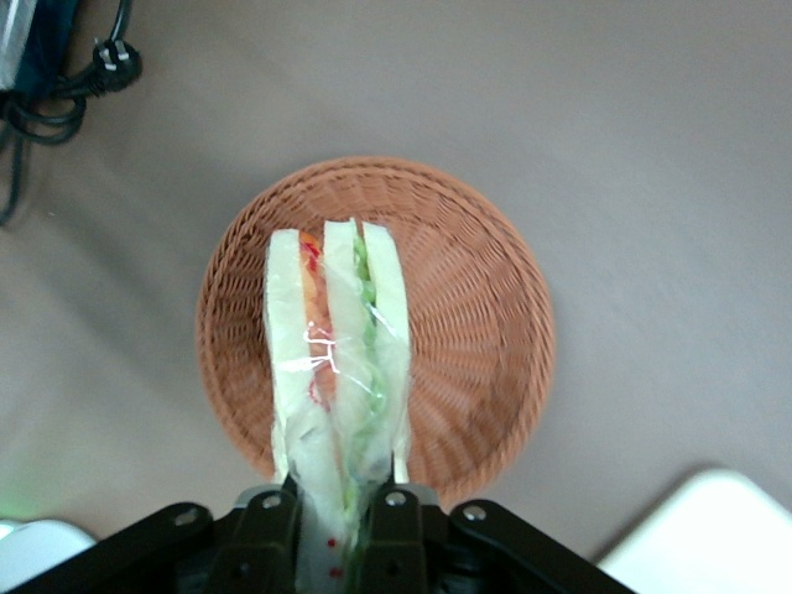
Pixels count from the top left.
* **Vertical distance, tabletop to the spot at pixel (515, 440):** 5 centimetres
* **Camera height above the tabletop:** 42 centimetres
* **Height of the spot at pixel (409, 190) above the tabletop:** 4 centimetres
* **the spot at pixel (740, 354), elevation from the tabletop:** 0 centimetres
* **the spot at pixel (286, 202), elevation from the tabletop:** 5 centimetres
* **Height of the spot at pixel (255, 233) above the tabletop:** 5 centimetres
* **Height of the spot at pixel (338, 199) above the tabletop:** 3 centimetres
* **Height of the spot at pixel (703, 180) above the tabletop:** 0 centimetres
